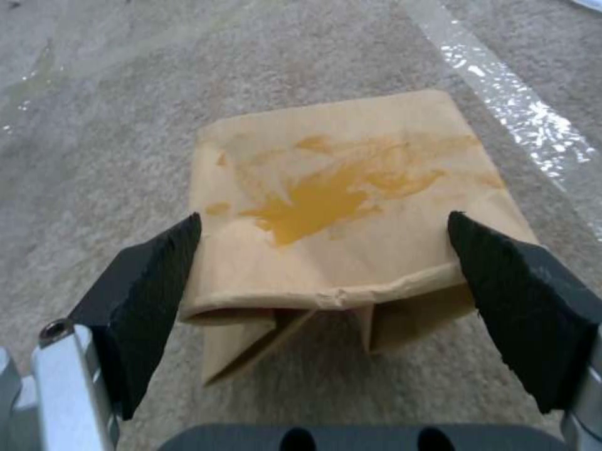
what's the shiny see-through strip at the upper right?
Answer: clear tape
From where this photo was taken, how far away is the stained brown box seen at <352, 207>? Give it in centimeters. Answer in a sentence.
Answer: Relative to the camera, the stained brown box seen at <352, 207> sits at a depth of 12.1 cm.
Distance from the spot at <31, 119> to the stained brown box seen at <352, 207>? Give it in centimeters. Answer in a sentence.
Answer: Between the stained brown box seen at <352, 207> and the spot at <31, 119>, the distance is 45.8 cm.
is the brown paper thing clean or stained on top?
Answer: stained, with an orange-yellow smear
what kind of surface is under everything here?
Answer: rough grey floor, like carpet or concrete
